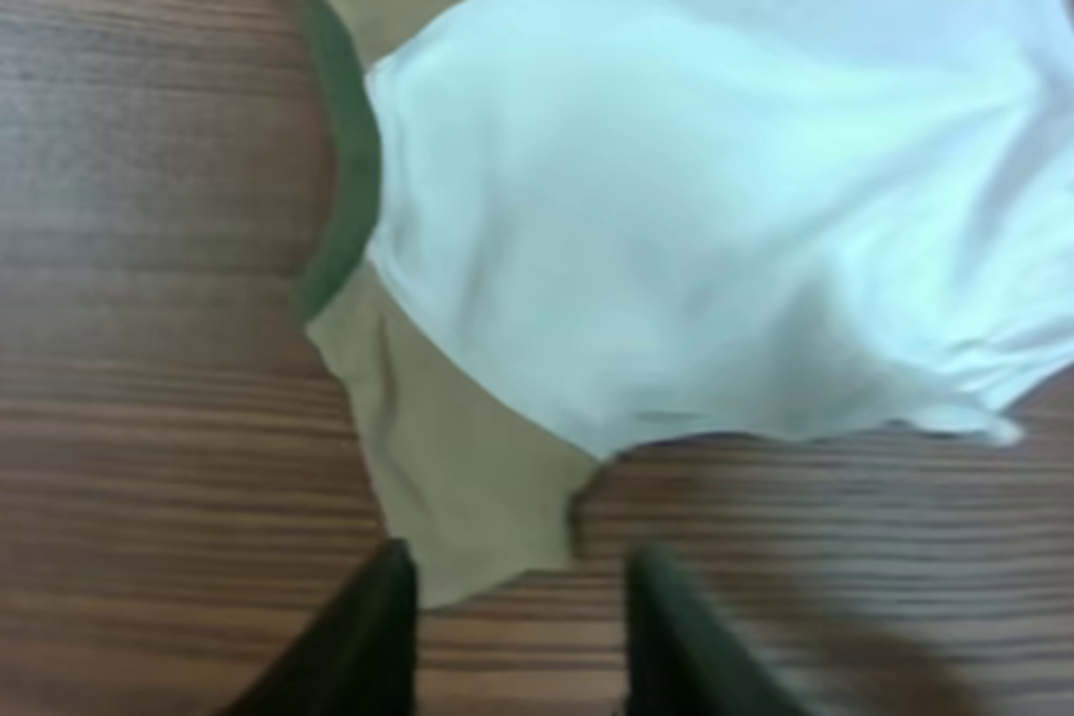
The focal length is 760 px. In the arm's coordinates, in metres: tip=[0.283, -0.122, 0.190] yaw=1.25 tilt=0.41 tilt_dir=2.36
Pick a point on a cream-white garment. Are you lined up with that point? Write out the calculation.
Cream-white garment: at (786, 180)
Going straight down, the gripper lands at: (424, 346)
Error right in the image ≈ 0.152 m
Error up in the image ≈ 0.068 m
Image right, in the arm's axes = (cos(yaw), sin(yaw)) = (cos(1.25), sin(1.25)) = (0.315, 0.949)
Image up, in the arm's axes = (-sin(yaw), cos(yaw)) = (-0.949, 0.315)
Move = error right * image right + error up * image up = 0.152 * (0.315, 0.949) + 0.068 * (-0.949, 0.315) = (-0.017, 0.166) m
New position = tip + move = (0.283, -0.122) + (-0.017, 0.166) = (0.266, 0.044) m
Distance to move = sqrt((-0.017)^2 + 0.166^2) = 0.167 m
Lined up (within 0.02 m)? 0.167 >= 0.02, so no
